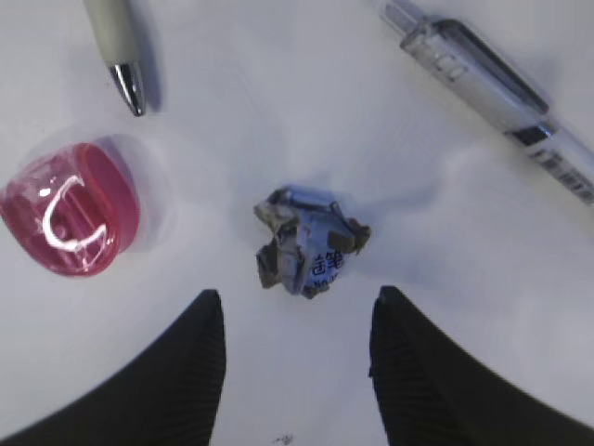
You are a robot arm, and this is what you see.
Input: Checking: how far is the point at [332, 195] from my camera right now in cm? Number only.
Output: 15.8
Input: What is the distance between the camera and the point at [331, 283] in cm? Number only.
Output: 16.8
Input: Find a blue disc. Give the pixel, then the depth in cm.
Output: Not in the image
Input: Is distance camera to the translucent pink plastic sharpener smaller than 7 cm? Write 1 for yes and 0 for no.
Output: 0
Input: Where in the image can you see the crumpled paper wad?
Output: [308, 242]
